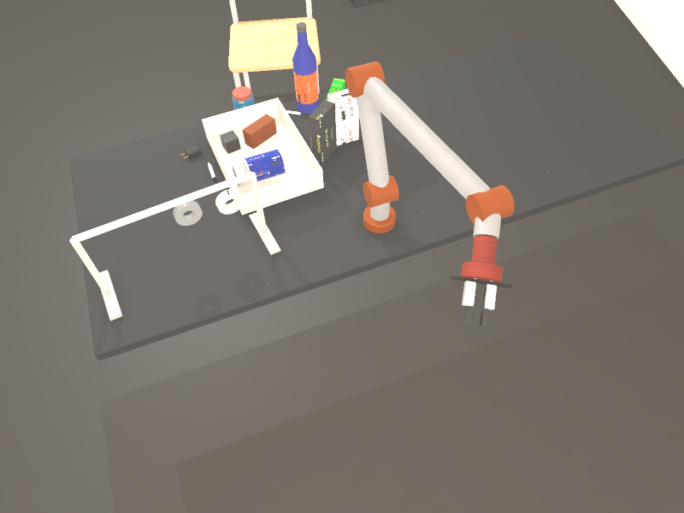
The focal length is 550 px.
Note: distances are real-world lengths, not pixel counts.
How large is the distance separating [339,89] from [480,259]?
919 mm

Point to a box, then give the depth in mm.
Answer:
(323,131), 1631 mm

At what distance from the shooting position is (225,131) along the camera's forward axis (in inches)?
71.33

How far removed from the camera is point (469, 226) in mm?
1547

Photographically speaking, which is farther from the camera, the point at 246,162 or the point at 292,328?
the point at 292,328

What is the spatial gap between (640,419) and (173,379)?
5.706ft

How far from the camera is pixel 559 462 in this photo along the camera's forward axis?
74.14 inches

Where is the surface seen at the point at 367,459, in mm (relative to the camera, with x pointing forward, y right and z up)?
(1903, 88, -709)

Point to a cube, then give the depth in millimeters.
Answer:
[230, 142], 1724 millimeters

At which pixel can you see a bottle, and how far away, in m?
(305, 73), 1.747 m

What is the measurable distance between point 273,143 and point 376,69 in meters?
0.58

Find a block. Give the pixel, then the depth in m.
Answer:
(259, 131), 1.737 m

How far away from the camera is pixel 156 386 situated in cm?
209.0

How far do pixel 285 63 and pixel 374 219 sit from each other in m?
1.38

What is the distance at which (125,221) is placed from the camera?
1.27 metres

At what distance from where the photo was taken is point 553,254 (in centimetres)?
243.3

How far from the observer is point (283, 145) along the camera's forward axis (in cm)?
177.0

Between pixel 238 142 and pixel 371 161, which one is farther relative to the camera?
pixel 238 142

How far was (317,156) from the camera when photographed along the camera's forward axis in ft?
5.57

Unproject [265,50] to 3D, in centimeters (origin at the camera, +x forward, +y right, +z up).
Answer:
(265.8, -37.3, 100.6)

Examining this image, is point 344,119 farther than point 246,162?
Yes
